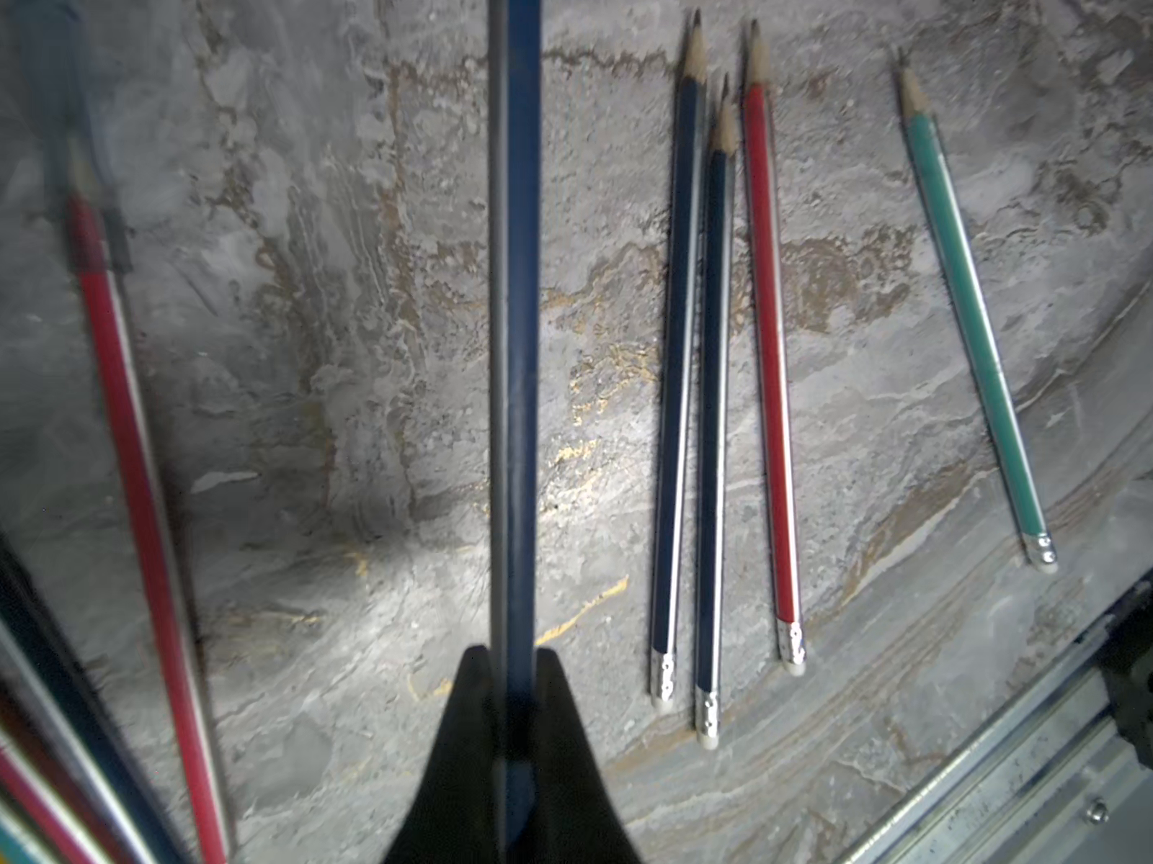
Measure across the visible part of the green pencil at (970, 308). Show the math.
Real size ≈ 18.1 cm
Edge pixels: (901, 63), (1044, 572)
Size in the image = √((1044 - 901)² + (572 - 63)²) = 529 px
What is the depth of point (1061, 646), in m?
0.201
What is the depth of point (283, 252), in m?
0.113
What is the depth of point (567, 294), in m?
0.130
